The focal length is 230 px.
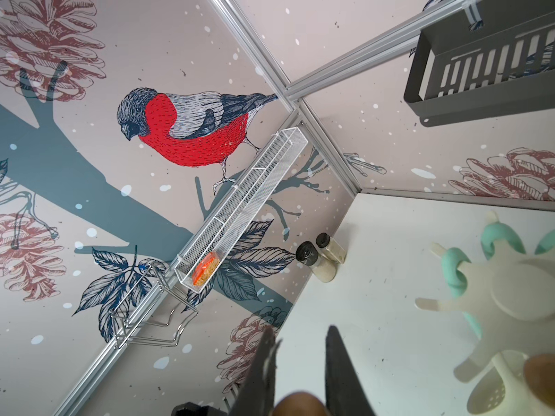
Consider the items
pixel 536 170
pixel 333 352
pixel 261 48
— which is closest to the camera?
pixel 333 352

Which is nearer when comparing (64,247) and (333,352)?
(333,352)

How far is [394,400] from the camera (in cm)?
43.6

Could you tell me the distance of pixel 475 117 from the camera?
288mm

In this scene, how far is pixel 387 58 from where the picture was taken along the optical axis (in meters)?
0.412

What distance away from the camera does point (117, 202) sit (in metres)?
0.546

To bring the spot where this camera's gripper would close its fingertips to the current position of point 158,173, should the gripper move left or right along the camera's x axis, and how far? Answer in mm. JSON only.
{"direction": "left", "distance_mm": 287}

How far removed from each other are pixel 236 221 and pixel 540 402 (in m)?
0.559

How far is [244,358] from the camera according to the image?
743mm

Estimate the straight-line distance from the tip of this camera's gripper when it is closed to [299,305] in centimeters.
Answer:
67.8

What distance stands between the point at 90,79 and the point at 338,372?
645 mm

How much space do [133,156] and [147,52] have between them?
0.706ft

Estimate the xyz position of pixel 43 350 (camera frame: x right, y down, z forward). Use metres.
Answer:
(-0.464, 0.266, 0.512)

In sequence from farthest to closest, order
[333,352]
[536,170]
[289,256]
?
[289,256] > [536,170] > [333,352]

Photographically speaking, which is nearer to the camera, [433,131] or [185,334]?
[433,131]

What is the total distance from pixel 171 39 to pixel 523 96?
2.129ft

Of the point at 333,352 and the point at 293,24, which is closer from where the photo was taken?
the point at 333,352

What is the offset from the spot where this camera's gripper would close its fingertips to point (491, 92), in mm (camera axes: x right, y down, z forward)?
(235, -173, 150)

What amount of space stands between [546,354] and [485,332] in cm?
2.2

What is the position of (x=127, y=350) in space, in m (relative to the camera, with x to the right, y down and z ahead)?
(-0.347, 0.311, 0.582)

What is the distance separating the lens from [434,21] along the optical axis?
1.051 feet

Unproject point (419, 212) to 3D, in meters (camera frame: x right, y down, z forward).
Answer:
(0.402, 0.011, 0.628)

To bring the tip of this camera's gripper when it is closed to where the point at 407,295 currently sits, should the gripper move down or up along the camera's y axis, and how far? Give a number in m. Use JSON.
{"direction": "down", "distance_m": 0.141}

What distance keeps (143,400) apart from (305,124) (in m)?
0.821

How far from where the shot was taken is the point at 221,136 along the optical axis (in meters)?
0.636

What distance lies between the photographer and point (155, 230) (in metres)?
0.587

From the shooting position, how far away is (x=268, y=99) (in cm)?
68.3
